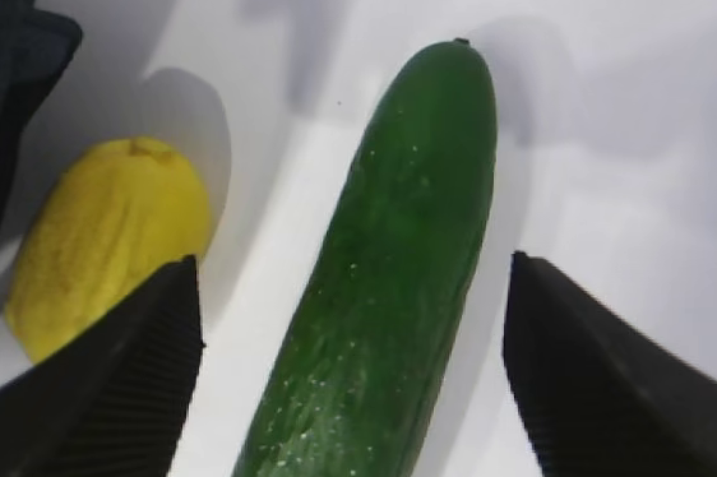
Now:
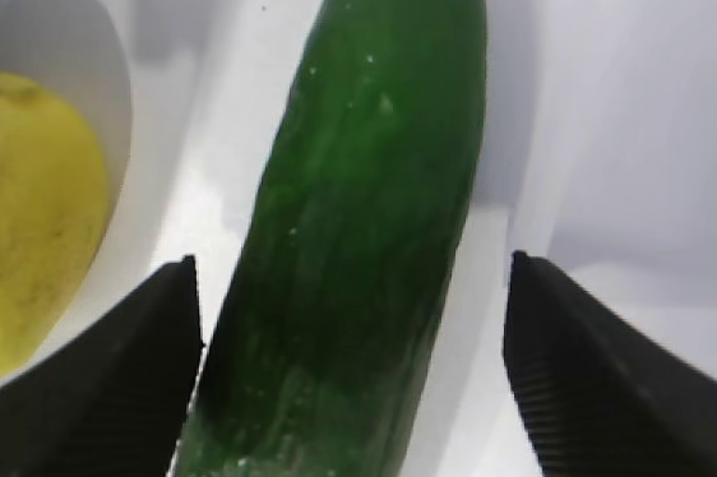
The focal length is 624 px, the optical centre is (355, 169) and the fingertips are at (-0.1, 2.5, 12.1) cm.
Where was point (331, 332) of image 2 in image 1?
[377, 336]
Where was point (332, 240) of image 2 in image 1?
[382, 273]
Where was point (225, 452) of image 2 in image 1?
[291, 428]
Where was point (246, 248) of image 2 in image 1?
[316, 274]
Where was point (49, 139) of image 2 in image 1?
[179, 189]
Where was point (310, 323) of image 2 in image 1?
[364, 328]
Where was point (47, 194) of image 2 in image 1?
[175, 230]
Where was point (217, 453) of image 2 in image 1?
[284, 429]
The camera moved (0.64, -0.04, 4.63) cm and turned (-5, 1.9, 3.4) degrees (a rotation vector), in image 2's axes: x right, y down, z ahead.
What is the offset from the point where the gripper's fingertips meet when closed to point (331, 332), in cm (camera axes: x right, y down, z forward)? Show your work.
In image 1: (377, 336)
Lens distortion: small
With the camera's turn undone = (377, 336) rotated by (5, -1.9, -3.4) degrees = (364, 278)
Shift in y = 278 − 332 = -54 px
Pixels from centre = 278 − 169 = 109 px
Depth = (focal length × move down − pixels from centre × move ahead) ÷ shift = (624 × (-0.04) − 109 × 4.63) ÷ (-54) = (-24.96 − 504.67) ÷ (-54) = -529.63 ÷ (-54) = 9.8 cm
Right of the camera = (x − centre x) × depth ÷ focal length = (331 − 355) × 9.8 ÷ 624 = -0.4 cm
Down from the camera = (y − centre y) × depth ÷ focal length = (332 − 169) × 9.8 ÷ 624 = 2.6 cm
Offset = (right, down, depth) − fingertips = (-0.4, 2.6, 9.8) − (-0.1, 2.5, 12.1) = (-0.3, 0.1, -2.3) cm
Would the fingertips close on that exact spot? yes
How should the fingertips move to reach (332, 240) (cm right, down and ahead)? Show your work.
In image 1: (382, 273)
Lens distortion: small
With the camera's turn undone = (382, 273) rotated by (5, -1.9, -3.4) degrees = (366, 217)
Shift in x = 366 − 332 = 34 px
Pixels from centre = 366 − 355 = 11 px
Depth = (focal length × move right − pixels from centre × move ahead) ÷ shift = (624 × 0.64 − 11 × 4.63) ÷ 34 = (399.36 − 50.93) ÷ 34 = 348.43 ÷ 34 = 10.2 cm
Right of the camera = (x − centre x) × depth ÷ focal length = (332 − 355) × 10.2 ÷ 624 = -0.4 cm
Down from the camera = (y − centre y) × depth ÷ focal length = (240 − 169) × 10.2 ÷ 624 = 1.2 cm
Offset = (right, down, depth) − fingertips = (-0.4, 1.2, 10.2) − (-0.1, 2.5, 12.1) = (-0.3, -1.3, -1.9) cm
Would the fingertips close on that exact spot? no
